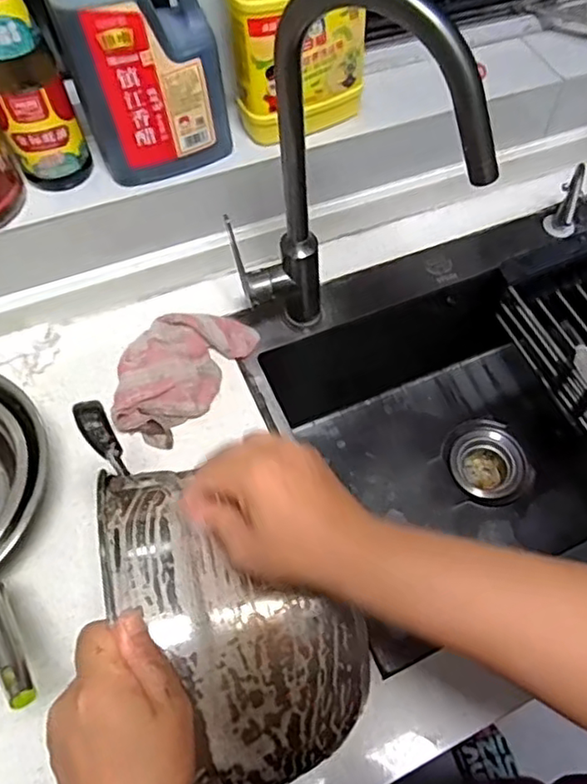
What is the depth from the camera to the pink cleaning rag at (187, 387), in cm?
69.0
